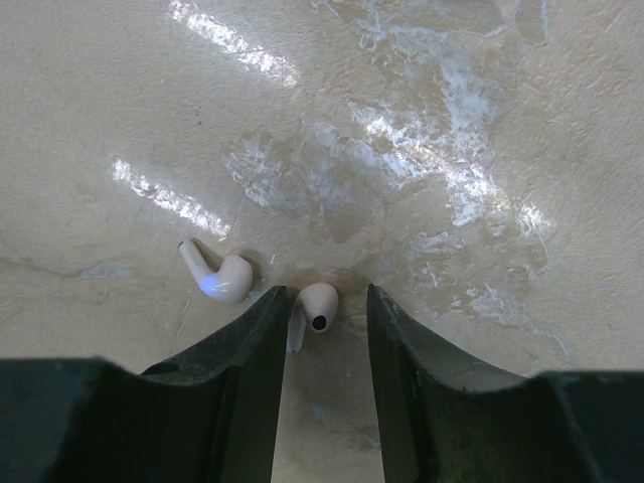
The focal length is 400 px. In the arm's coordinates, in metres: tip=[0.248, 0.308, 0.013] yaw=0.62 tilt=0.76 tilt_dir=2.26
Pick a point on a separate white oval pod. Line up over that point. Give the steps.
Separate white oval pod: pixel (226, 286)
Where the gripper would land: (326, 295)
Error right in the image ≈ -0.036 m
Error up in the image ≈ 0.003 m
Image right, in the arm's axes = (cos(yaw), sin(yaw)) = (cos(0.62), sin(0.62)) = (0.814, 0.581)
Image up, in the arm's axes = (-sin(yaw), cos(yaw)) = (-0.581, 0.814)
Move = error right * image right + error up * image up = -0.036 * (0.814, 0.581) + 0.003 * (-0.581, 0.814) = (-0.031, -0.018) m
Target = tip + move = (0.248, 0.308) + (-0.031, -0.018) = (0.217, 0.290) m
Length of the move = sqrt((-0.031)^2 + (-0.018)^2) = 0.036 m
Already lined up (within 0.02 m)? 0.036 >= 0.02, so no
